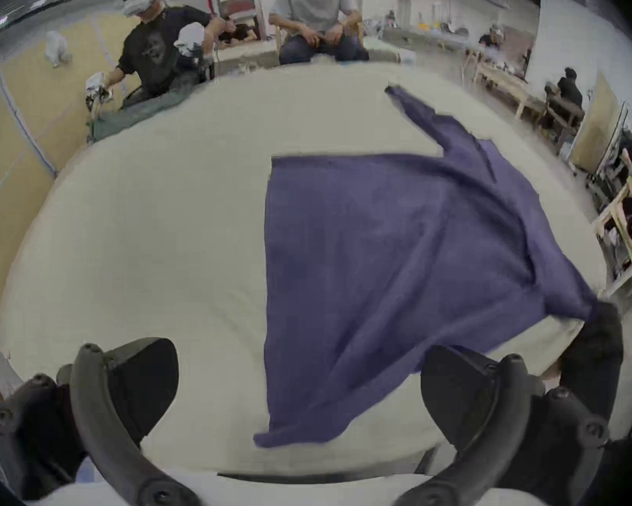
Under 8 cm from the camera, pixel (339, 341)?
No.

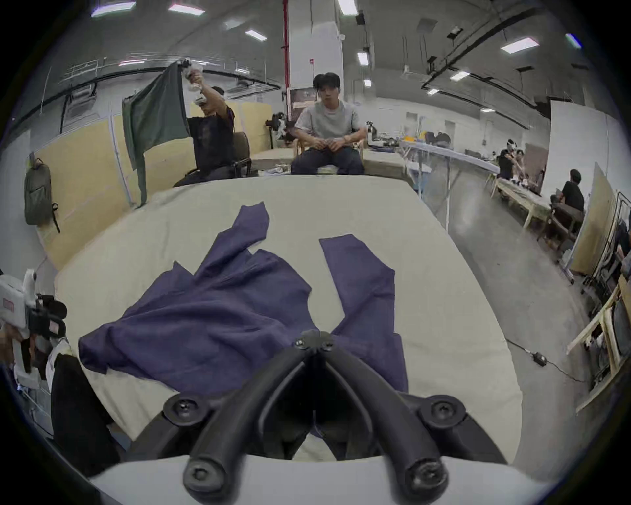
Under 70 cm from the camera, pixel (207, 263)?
Yes.

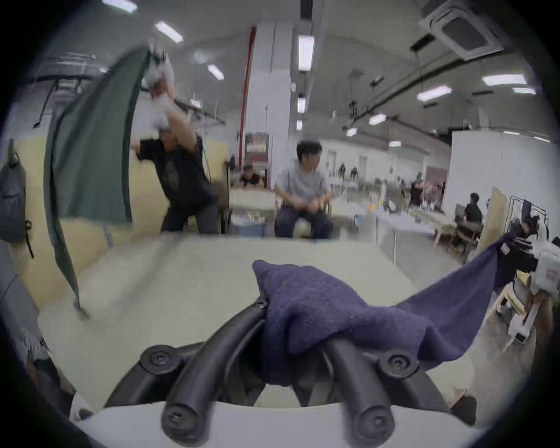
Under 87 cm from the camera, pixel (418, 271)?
No.

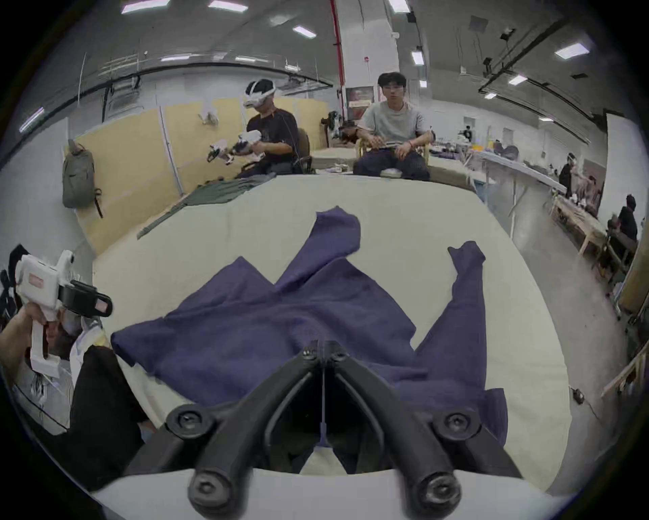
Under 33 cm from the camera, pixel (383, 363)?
Yes.

